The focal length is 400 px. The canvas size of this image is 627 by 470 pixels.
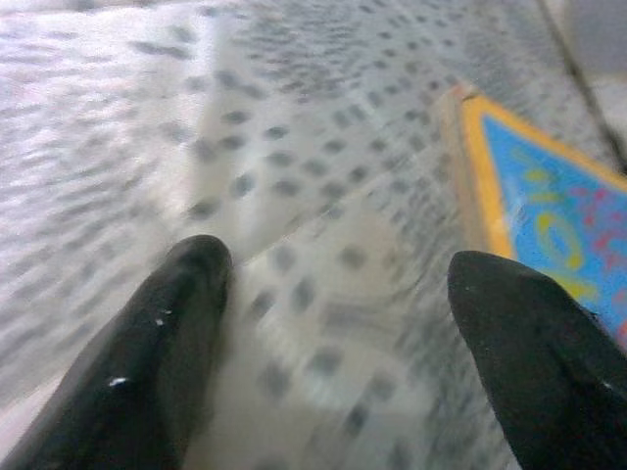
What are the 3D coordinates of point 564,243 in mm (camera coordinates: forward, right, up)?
(163, 104, -5)

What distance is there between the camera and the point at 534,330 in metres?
0.07

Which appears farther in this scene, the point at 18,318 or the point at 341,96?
the point at 341,96

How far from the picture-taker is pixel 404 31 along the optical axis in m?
0.20

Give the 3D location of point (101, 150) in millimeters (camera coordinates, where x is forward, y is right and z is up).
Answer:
(104, -56, 21)

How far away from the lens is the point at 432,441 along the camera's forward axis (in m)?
0.10

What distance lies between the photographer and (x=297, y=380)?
3.70 inches

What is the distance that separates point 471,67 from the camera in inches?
8.35

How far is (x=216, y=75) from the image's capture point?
0.429ft

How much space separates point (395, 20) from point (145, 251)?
172mm

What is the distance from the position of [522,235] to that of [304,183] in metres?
0.09

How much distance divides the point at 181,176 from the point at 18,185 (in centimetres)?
3.7

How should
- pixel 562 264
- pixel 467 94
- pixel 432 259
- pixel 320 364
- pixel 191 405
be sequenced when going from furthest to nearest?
pixel 467 94 → pixel 562 264 → pixel 432 259 → pixel 320 364 → pixel 191 405

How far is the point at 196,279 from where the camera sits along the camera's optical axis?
0.08 meters

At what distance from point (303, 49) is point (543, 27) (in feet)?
0.79

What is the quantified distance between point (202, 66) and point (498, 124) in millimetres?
142

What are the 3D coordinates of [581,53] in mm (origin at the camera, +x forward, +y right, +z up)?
(304, 205, 137)

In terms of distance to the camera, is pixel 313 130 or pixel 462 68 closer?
pixel 313 130

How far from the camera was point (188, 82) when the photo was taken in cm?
12.6

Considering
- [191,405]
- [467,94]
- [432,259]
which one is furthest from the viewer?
[467,94]

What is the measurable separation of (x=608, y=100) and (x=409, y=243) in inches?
10.24

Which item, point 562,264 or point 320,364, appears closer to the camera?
point 320,364

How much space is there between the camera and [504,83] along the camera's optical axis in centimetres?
22.3
